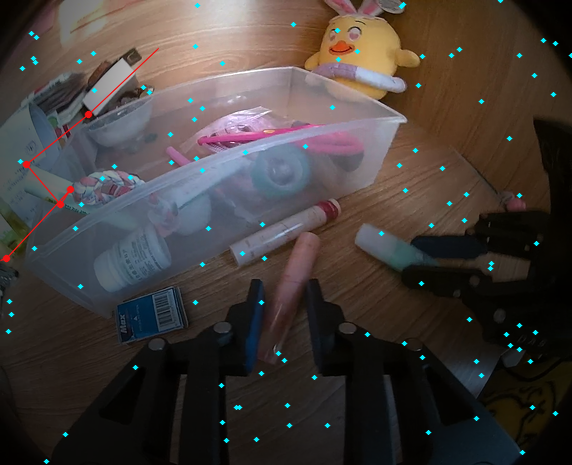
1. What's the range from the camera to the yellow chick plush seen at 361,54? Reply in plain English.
The yellow chick plush seen at 361,54 is at a depth of 9.1 inches.
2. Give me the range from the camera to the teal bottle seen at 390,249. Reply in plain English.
The teal bottle seen at 390,249 lies at roughly 5.2 inches from the camera.
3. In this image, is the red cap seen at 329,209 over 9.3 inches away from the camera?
No
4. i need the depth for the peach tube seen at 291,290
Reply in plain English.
In this image, the depth of the peach tube seen at 291,290 is roughly 4.7 inches.
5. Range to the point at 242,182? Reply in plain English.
The camera is separated from the point at 242,182 by 4.1 inches.
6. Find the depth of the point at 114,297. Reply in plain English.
The depth at the point at 114,297 is 4.1 inches.
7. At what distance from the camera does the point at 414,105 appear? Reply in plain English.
The z-distance from the camera to the point at 414,105 is 12.1 inches.
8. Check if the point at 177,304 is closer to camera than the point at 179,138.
Yes
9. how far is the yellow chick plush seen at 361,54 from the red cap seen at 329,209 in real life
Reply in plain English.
A straight line from the red cap seen at 329,209 to the yellow chick plush seen at 361,54 would be 10.7 inches long.
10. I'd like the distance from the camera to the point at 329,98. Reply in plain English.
From the lens, the point at 329,98 is about 7.5 inches away.
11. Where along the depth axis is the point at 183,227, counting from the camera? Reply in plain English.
The point at 183,227 lies at roughly 4.1 inches from the camera.
